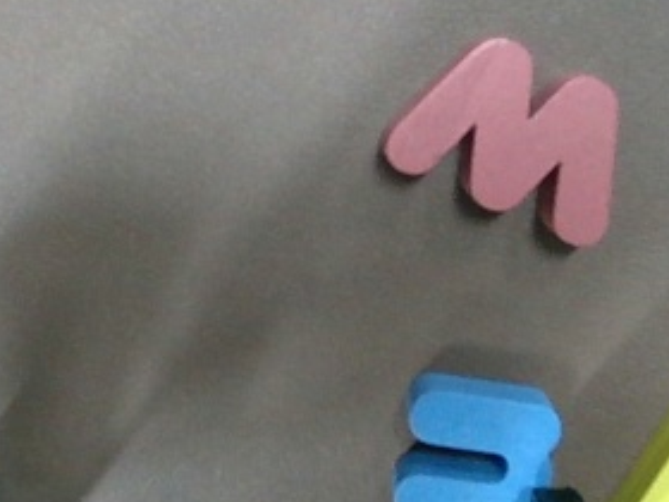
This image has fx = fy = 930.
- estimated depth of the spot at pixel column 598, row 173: 14 cm
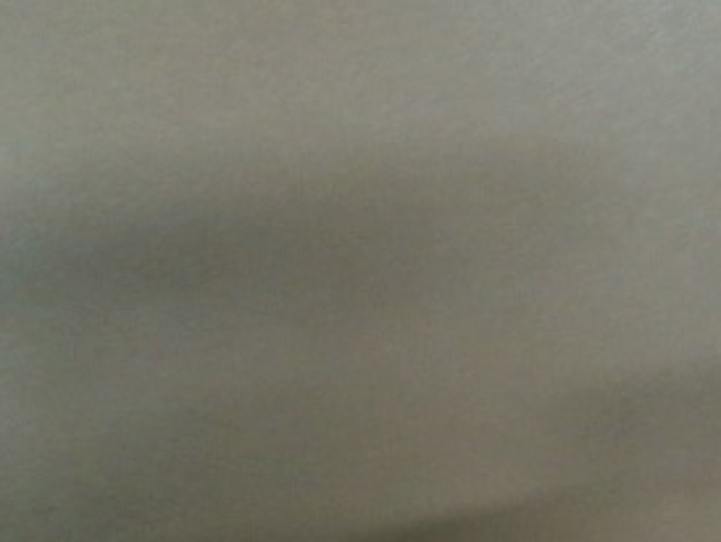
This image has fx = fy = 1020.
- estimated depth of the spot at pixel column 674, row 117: 23 cm
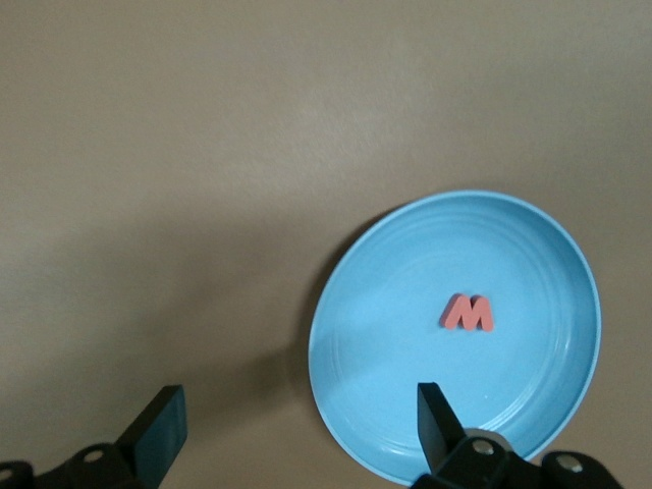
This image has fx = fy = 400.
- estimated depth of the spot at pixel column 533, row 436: 27 cm
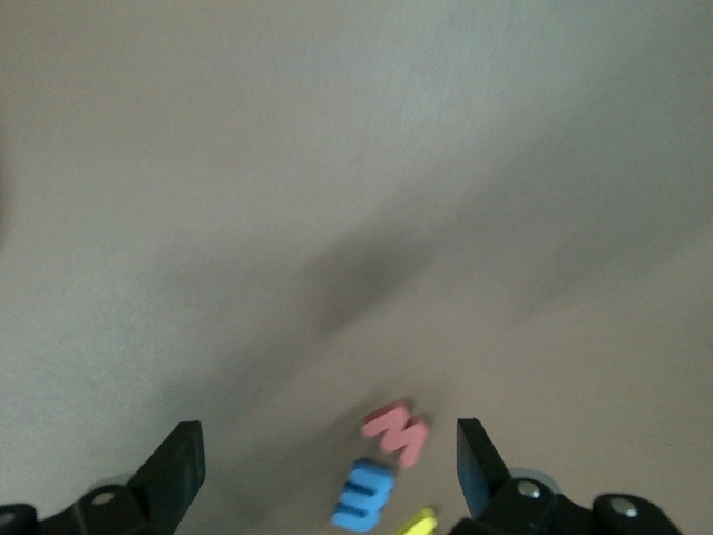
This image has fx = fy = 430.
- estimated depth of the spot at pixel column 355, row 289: 22 cm
